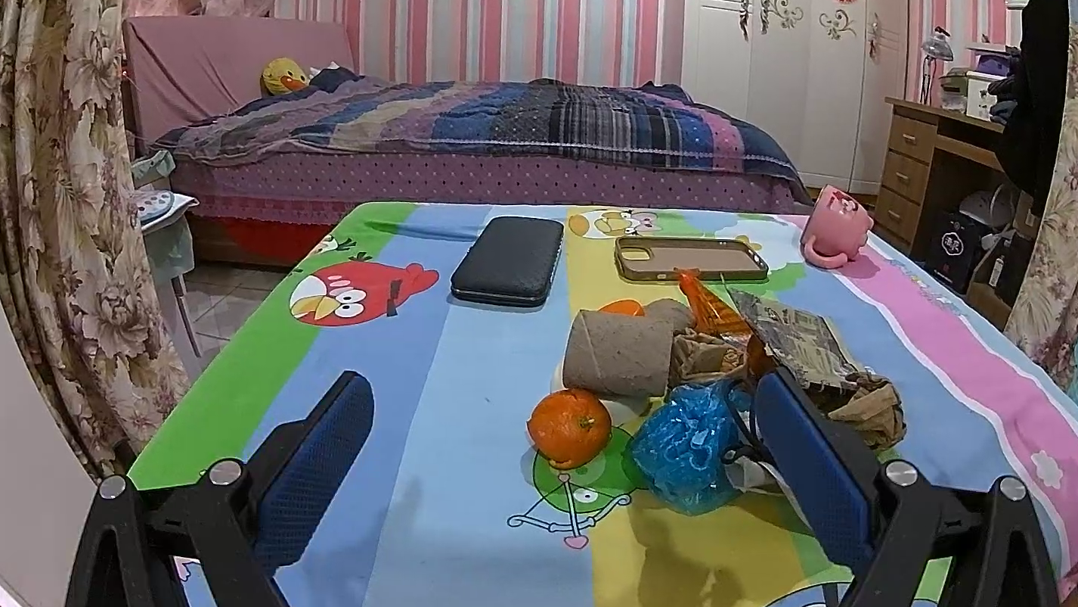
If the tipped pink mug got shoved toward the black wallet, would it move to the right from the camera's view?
no

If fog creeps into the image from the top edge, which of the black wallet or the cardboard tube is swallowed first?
the black wallet

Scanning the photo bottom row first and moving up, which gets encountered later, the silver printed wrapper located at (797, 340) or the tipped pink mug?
the tipped pink mug

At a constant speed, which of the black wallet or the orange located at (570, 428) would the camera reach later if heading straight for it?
the black wallet

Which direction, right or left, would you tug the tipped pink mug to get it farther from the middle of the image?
right

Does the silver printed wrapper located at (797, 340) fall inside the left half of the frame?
no

